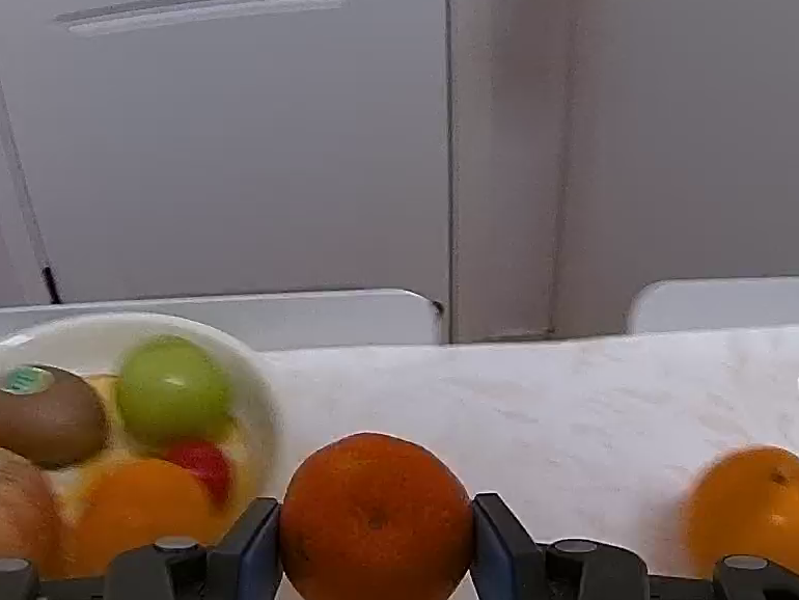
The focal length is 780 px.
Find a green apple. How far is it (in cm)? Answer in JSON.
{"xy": [174, 391], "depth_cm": 31.4}
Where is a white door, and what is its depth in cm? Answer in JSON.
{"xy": [224, 36], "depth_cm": 112.7}
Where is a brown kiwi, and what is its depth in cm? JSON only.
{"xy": [45, 415], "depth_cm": 31.9}
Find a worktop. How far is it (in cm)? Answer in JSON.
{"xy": [598, 410], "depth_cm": 35.9}
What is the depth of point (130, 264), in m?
1.38
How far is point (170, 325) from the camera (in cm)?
37.4
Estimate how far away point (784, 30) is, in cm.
48.8
